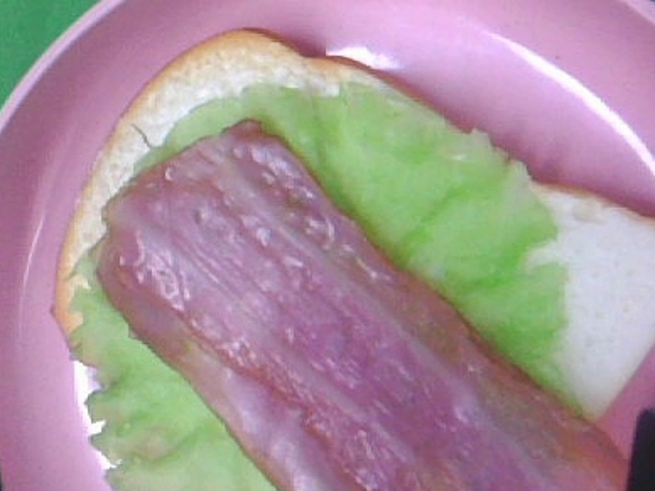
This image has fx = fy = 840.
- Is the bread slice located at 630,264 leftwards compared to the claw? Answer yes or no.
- no
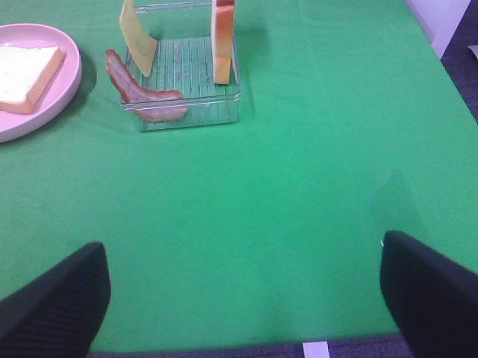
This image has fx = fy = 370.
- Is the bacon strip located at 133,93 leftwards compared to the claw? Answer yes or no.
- yes
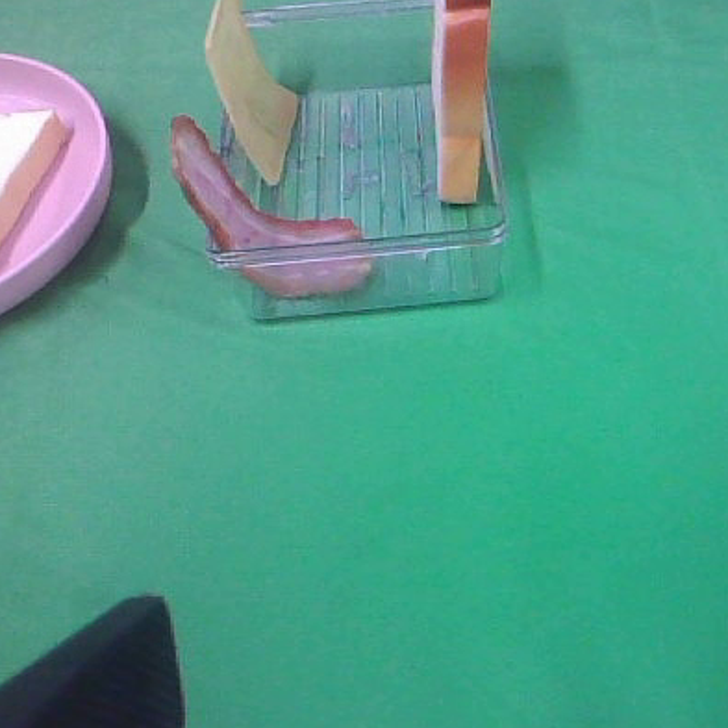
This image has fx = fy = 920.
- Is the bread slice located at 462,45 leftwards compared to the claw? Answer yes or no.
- yes
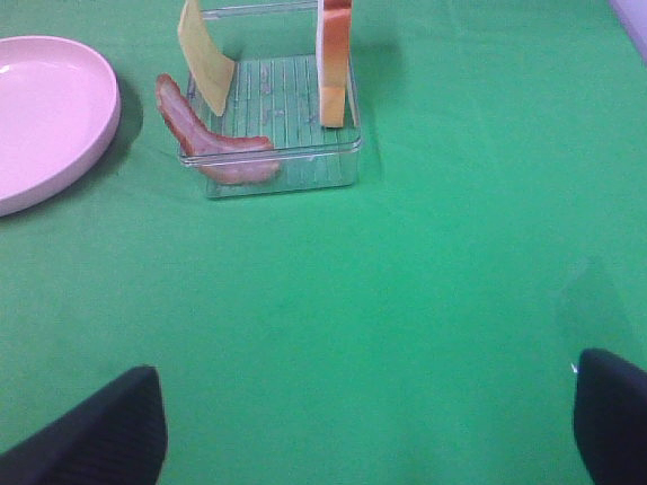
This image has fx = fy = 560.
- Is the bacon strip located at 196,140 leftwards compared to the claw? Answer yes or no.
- yes
